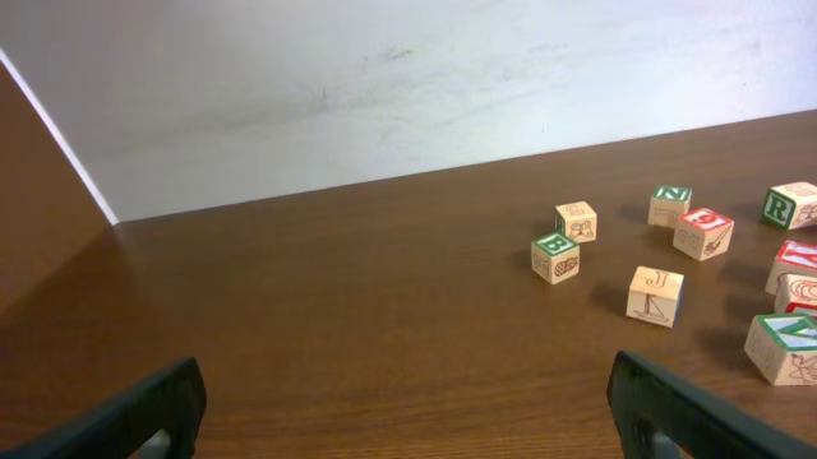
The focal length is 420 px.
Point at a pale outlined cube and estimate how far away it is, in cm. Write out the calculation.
Position in the image: (554, 250)
Endpoints: (555, 232), (555, 283)
Size in pixels = 283 − 232 = 51 px
True size ≈ 4.6 cm
Depth = focal length × true size / size in pixels = 420 × 4.6 / 51 = 37.9 cm
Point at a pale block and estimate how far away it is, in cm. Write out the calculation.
Position in the image: (654, 300)
Endpoints: (648, 321), (660, 270)
Size in pixels = √((660 − 648)² + (321 − 270)²) = 52 px
True size ≈ 3.9 cm
Depth = focal length × true size / size in pixels = 420 × 3.9 / 52 = 31.5 cm
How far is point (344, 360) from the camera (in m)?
0.337
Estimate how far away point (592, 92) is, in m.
0.571
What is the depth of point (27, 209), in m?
0.566
